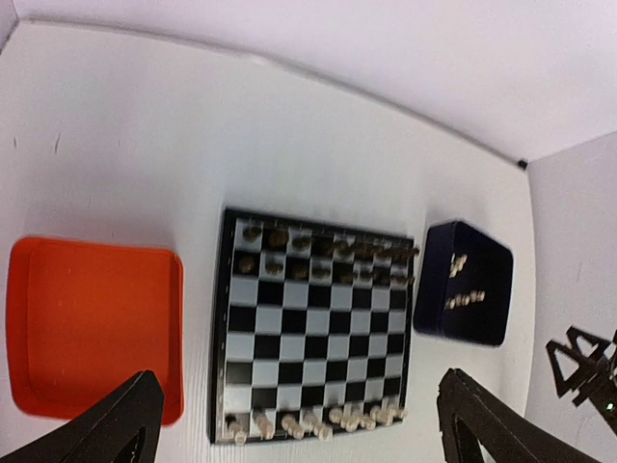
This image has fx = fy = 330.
Along the gripper's pointing direction, how far is the fingertip plane from the board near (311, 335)?
Approx. 0.232 meters
distance left right from fingers to the board?
Right by 0.015 meters
